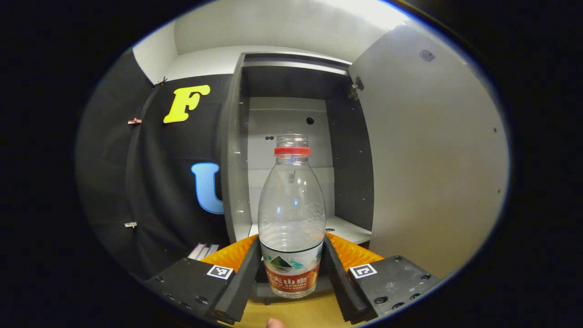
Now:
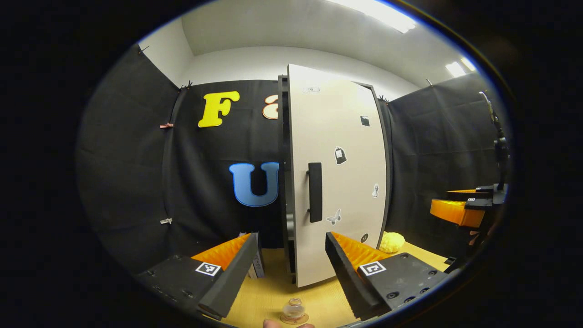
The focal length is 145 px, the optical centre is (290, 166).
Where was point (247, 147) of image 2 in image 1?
[212, 144]
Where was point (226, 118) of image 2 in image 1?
[193, 112]
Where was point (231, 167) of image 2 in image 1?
[194, 167]
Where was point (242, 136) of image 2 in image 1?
[207, 131]
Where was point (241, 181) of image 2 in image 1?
[204, 183]
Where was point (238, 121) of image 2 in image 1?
[206, 116]
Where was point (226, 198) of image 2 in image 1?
[188, 202]
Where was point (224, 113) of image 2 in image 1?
[191, 107]
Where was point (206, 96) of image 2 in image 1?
[176, 91]
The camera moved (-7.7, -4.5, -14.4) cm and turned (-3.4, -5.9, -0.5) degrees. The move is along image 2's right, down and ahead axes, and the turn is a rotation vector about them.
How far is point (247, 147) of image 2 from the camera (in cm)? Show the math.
Match in image 1: (212, 144)
Lens distortion: too large to triangulate
Depth by eye ≈ 84.0 cm
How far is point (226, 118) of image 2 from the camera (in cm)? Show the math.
Match in image 1: (193, 112)
Lens distortion: too large to triangulate
Depth by eye ≈ 83.0 cm
